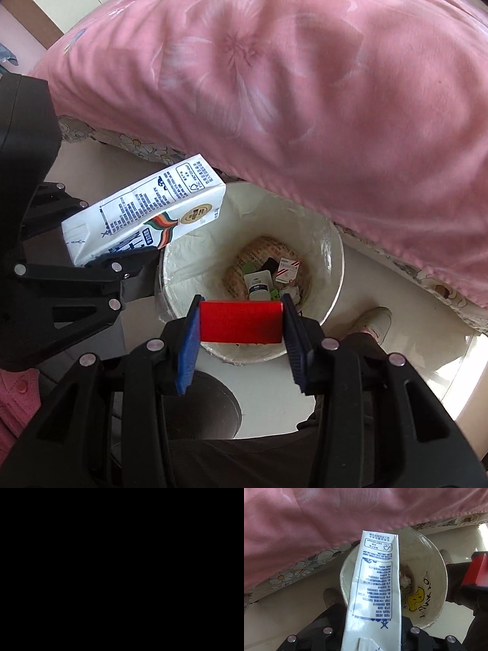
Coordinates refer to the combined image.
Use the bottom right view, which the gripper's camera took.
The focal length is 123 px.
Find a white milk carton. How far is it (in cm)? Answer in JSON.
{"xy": [375, 596], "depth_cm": 8.8}
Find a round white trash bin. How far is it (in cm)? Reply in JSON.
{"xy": [441, 568], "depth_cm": 26.6}
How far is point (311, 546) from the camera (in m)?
0.14
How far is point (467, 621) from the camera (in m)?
0.53
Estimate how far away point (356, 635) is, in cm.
7.1
